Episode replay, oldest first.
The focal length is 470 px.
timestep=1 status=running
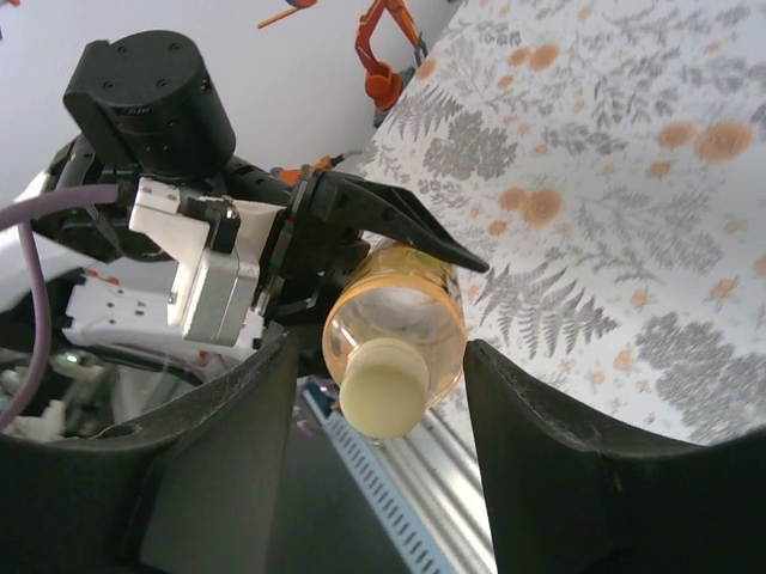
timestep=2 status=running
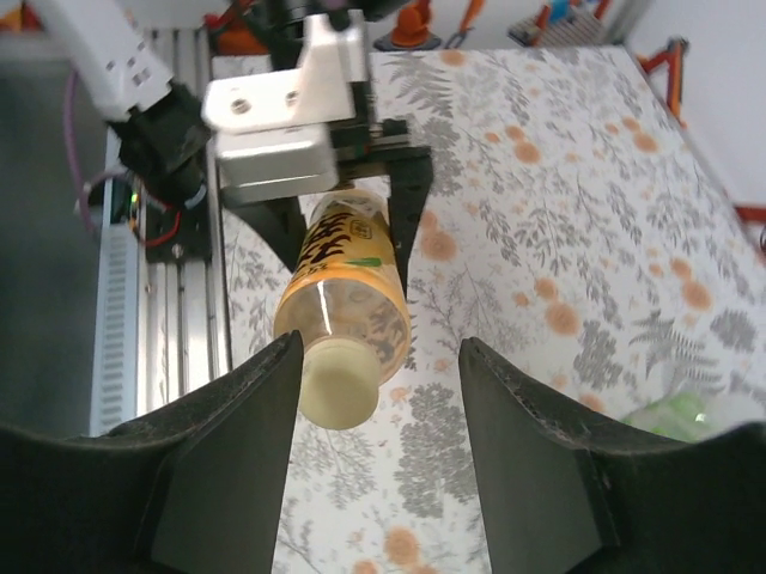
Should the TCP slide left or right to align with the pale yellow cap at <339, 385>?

Left.

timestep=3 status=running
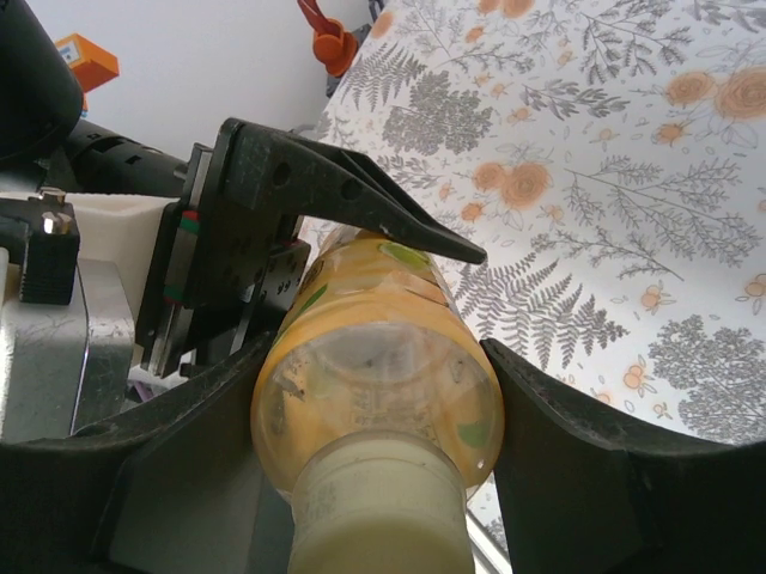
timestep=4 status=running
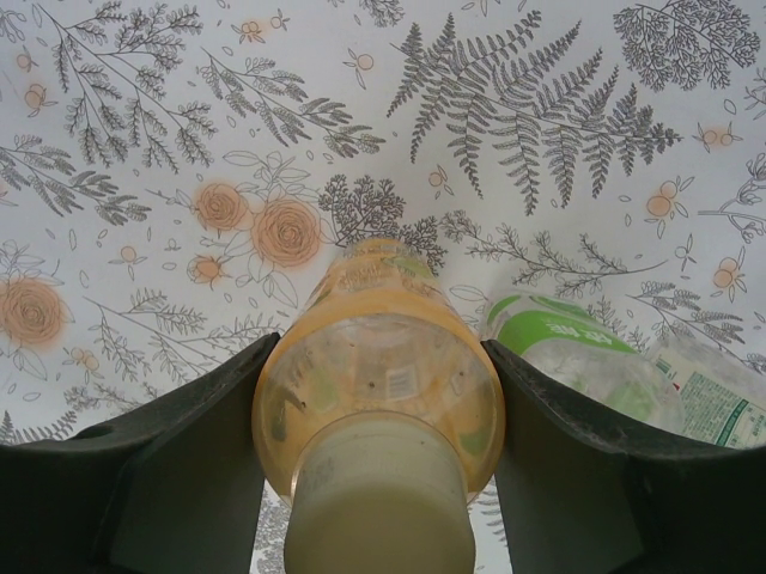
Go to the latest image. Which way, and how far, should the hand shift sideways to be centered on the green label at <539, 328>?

Right: 6.6 cm.

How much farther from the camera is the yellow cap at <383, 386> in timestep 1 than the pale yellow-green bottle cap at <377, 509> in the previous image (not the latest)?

7.8 cm.

